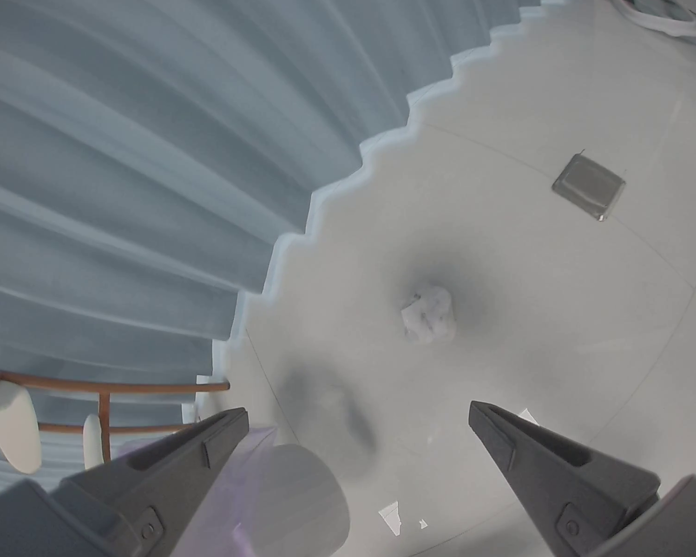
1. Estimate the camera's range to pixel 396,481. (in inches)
about 13.6 inches
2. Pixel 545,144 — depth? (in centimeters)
about 36.7 centimeters
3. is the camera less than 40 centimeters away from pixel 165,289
no
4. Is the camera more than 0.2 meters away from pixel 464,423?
yes
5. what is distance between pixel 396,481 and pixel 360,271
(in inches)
about 17.1 inches
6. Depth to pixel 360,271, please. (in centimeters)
about 53.7 centimeters
